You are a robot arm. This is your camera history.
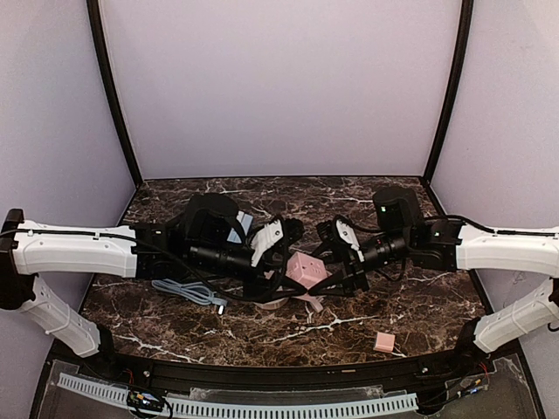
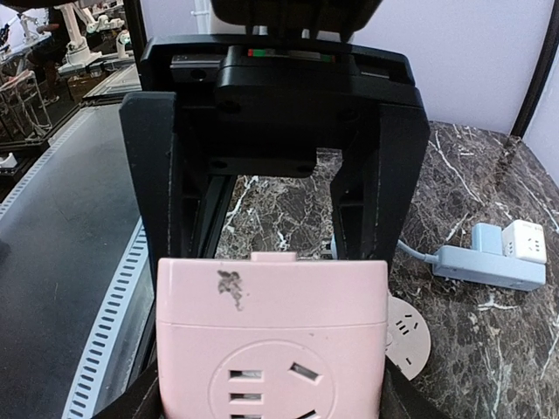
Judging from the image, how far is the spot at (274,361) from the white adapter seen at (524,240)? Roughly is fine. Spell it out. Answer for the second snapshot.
four hundred seven millimetres
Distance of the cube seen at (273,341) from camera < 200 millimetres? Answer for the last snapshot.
yes
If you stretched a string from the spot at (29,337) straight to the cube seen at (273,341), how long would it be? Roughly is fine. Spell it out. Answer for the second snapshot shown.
three hundred ninety-eight millimetres
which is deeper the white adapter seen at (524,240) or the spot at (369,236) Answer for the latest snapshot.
the white adapter seen at (524,240)
